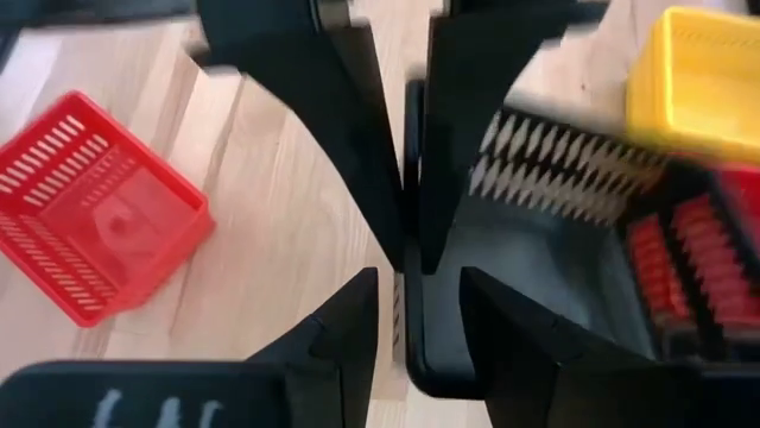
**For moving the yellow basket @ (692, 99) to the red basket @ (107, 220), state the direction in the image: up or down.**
down

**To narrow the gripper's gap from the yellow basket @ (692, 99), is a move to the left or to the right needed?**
right

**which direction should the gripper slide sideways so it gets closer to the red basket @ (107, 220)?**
left

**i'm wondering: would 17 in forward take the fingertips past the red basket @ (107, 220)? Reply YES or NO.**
YES

